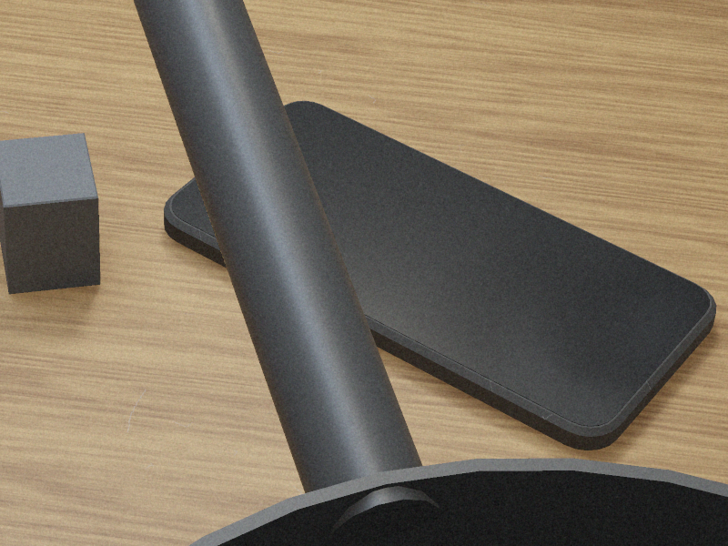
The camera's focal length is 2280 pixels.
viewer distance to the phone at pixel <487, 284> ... 59.9 centimetres
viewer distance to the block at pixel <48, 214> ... 58.1 centimetres
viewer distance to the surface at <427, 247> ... 60.8 centimetres
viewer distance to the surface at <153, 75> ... 67.0 centimetres
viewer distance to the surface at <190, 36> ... 46.2 centimetres
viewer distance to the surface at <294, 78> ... 67.3 centimetres
